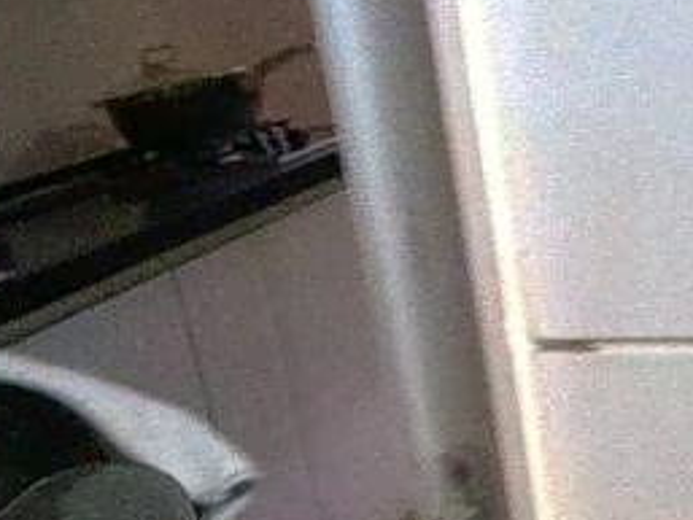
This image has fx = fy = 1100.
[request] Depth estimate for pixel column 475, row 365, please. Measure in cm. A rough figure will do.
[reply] 38
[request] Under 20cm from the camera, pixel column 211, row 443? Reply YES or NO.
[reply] NO
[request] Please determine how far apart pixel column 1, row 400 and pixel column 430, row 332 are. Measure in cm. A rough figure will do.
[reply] 15
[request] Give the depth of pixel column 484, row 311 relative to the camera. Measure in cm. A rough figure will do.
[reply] 37
